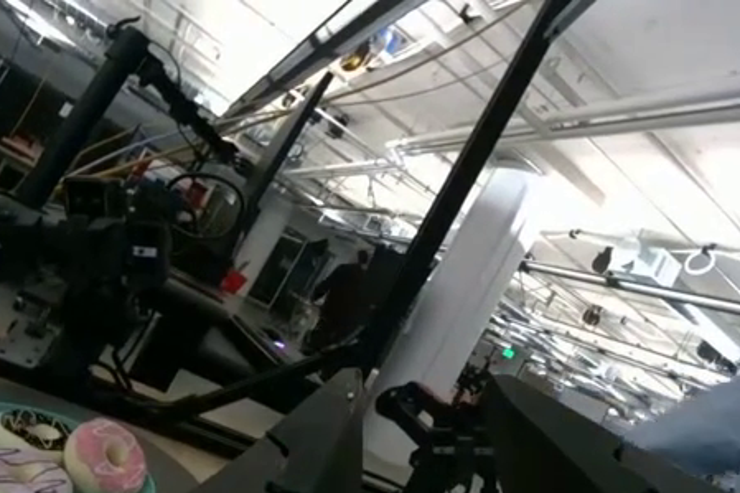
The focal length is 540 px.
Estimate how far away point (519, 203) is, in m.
3.71
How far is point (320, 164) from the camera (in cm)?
483.4
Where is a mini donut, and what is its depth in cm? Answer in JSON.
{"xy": [104, 455], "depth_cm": 44.6}
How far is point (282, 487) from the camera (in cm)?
6.1
